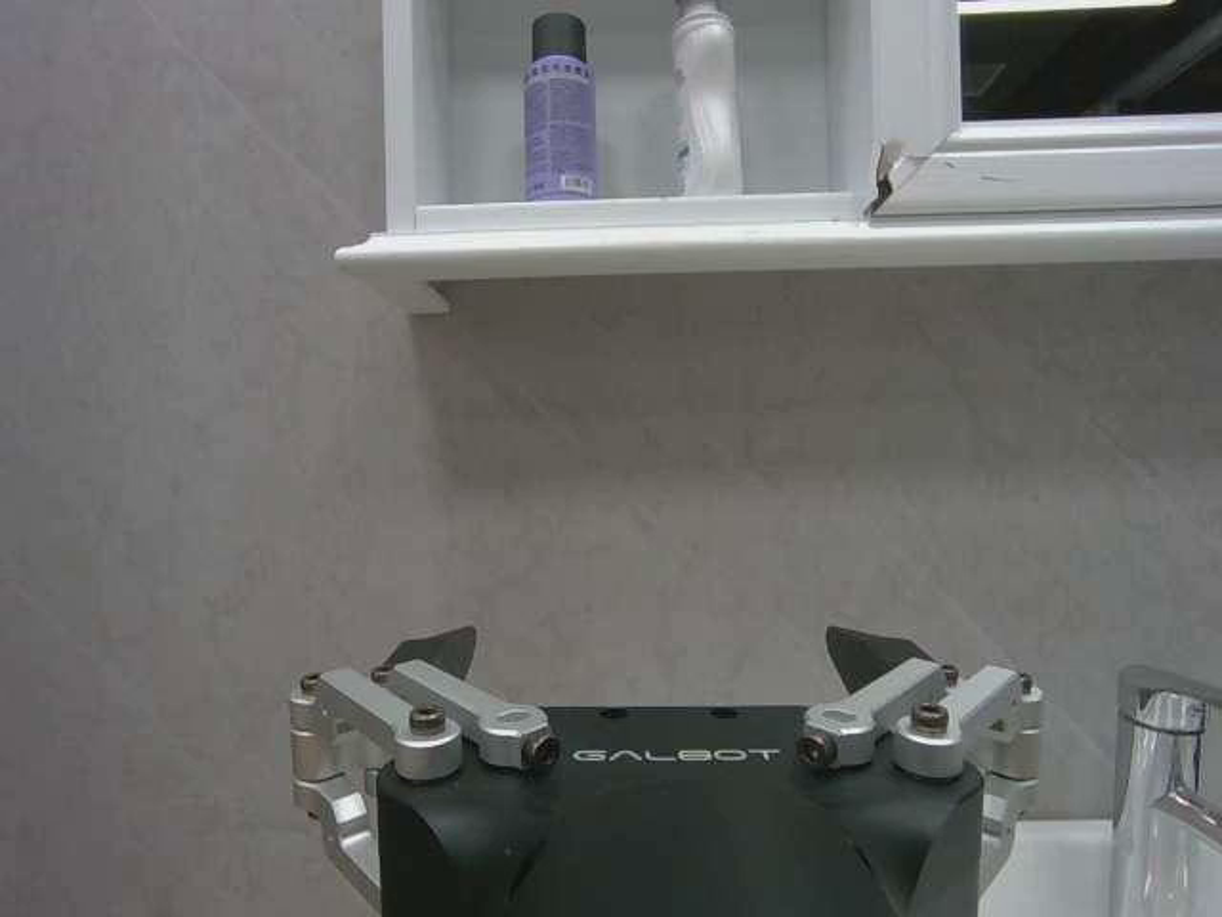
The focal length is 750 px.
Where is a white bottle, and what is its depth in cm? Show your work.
Pixel: (703, 94)
Endpoints: (677, 99), (736, 95)
Apparent span = sqrt((736 - 677)^2 + (99 - 95)^2) = 59 px
Actual span ≈ 3.6 cm
Depth = focal length * actual span / apparent span = 750 * 3.6 / 59 = 45.8 cm
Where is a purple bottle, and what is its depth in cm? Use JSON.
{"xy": [558, 107], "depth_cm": 44.5}
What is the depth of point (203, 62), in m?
0.54
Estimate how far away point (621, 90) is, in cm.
52.6
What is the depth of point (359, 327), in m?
0.54
